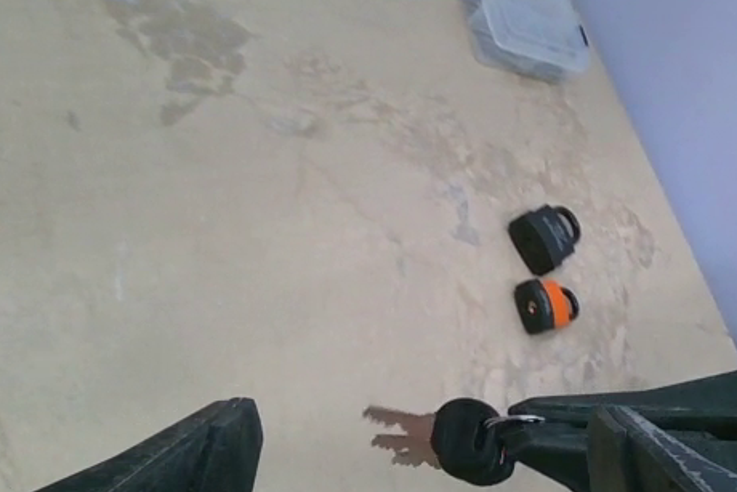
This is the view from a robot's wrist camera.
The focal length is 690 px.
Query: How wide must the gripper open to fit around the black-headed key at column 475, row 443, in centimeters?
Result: roughly 2.1cm
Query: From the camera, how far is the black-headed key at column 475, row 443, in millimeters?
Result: Approximately 221mm.
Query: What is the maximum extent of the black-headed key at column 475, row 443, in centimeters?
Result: 3.0cm or so.
